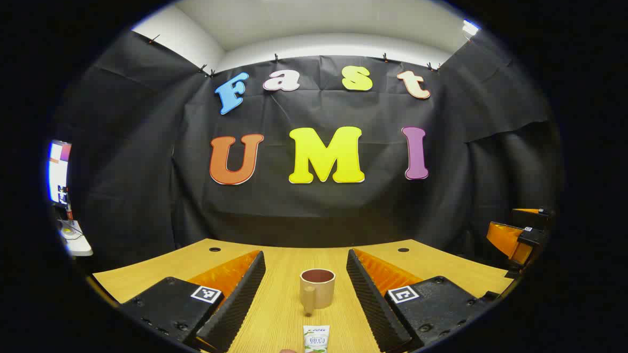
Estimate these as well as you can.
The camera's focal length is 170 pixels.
The distance between the lens and the wooden worktop at pixel (285,306) is 0.26 metres.
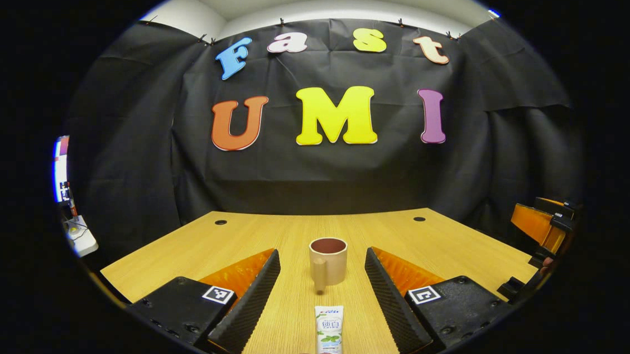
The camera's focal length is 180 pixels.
The distance between the lens and the cup at pixel (327,260) is 0.27 metres.
